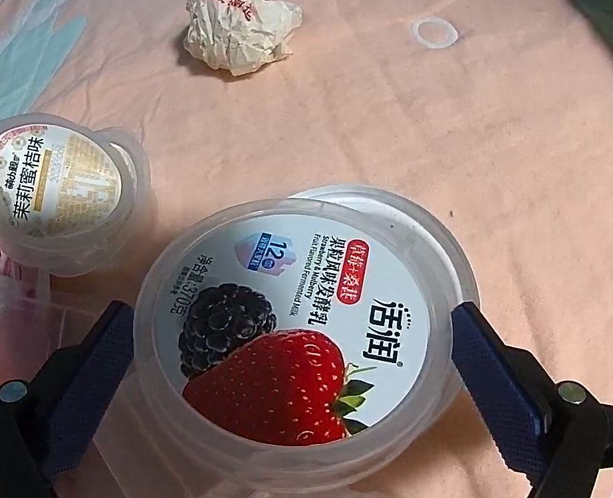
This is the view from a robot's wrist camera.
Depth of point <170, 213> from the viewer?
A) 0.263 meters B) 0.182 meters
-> B)
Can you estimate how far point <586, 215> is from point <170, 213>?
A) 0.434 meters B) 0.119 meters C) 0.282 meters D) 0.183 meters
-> D)
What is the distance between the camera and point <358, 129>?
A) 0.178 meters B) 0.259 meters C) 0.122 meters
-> A)
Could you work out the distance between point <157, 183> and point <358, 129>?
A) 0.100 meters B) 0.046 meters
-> A)
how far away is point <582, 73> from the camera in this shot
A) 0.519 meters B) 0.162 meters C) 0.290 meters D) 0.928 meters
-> B)
